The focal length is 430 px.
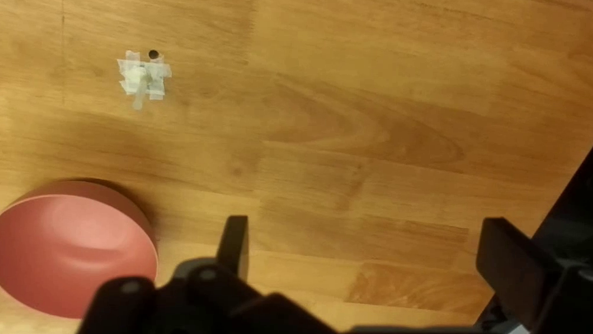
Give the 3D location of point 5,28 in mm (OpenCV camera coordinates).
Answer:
(-259, -123, 379)

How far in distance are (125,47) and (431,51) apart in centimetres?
29.8

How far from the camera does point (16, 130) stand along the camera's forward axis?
0.426m

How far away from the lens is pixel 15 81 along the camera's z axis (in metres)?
0.403

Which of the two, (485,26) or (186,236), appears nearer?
(485,26)

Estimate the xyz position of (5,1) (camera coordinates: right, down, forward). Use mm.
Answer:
(-251, -142, 369)

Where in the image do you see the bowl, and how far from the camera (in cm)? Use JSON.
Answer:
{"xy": [69, 233], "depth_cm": 48.9}

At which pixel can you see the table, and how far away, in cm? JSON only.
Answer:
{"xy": [338, 106], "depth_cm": 46.1}

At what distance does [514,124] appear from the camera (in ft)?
1.647

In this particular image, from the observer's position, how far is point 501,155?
52.2 centimetres

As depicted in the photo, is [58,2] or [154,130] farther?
[154,130]

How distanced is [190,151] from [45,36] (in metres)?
0.169

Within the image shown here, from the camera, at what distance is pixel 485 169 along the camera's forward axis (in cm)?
52.9

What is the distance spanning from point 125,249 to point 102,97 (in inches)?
7.32

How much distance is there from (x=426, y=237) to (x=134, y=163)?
1.229 ft

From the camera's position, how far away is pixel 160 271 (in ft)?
1.774

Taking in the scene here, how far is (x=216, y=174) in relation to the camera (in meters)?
0.482

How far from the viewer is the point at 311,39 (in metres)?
0.423

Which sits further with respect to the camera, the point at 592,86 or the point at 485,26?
the point at 592,86
